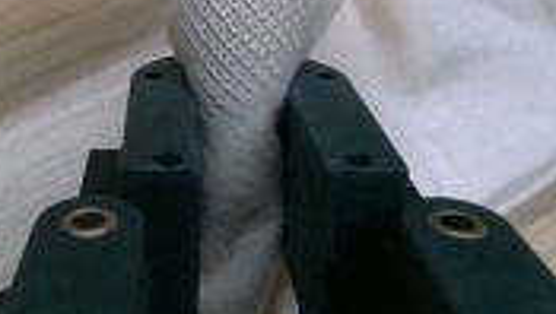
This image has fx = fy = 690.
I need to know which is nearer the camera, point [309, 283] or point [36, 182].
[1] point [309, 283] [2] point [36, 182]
1
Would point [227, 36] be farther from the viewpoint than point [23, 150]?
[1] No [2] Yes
1
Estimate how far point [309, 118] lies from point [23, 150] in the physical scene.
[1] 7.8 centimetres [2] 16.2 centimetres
1
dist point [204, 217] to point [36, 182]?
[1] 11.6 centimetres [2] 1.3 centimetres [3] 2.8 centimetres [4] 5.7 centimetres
4
